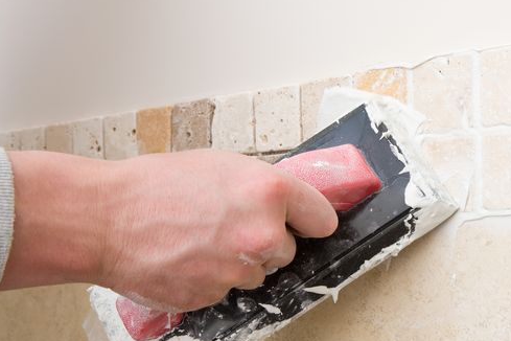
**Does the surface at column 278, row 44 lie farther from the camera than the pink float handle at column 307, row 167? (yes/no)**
Yes

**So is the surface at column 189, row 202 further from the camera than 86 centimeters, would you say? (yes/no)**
No

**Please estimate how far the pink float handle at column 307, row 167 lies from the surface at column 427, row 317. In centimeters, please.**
11.8 centimeters

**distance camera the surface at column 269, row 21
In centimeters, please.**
64.8 centimeters

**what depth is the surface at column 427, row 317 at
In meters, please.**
0.567 meters

